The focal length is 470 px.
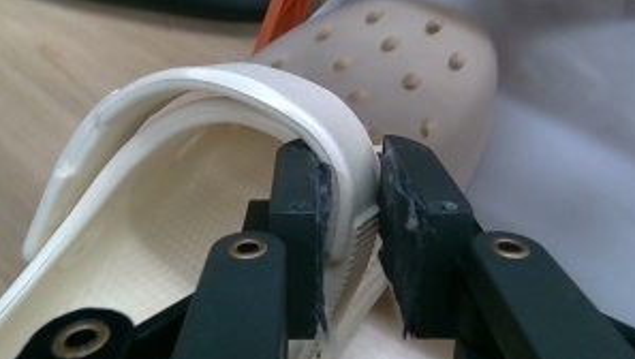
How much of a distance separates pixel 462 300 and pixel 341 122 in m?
0.056

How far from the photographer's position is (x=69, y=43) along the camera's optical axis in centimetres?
27.0

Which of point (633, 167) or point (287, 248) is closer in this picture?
point (287, 248)

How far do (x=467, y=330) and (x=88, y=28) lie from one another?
11.21 inches

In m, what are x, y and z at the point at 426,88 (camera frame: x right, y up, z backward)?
(0.045, 0.037, -0.189)

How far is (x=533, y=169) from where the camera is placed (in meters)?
0.233

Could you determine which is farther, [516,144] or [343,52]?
[516,144]

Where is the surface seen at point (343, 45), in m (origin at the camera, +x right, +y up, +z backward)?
(0.011, 0.057, -0.196)

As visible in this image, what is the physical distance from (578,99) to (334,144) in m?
0.215

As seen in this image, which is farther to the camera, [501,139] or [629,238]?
[501,139]

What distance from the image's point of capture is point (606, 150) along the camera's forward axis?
0.241 m

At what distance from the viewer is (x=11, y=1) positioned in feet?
0.940

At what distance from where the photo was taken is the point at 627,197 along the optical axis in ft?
0.744

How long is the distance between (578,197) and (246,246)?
0.205 m

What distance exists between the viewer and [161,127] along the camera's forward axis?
138mm

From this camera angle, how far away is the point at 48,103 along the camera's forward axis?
24.7 cm

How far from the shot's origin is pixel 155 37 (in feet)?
0.909
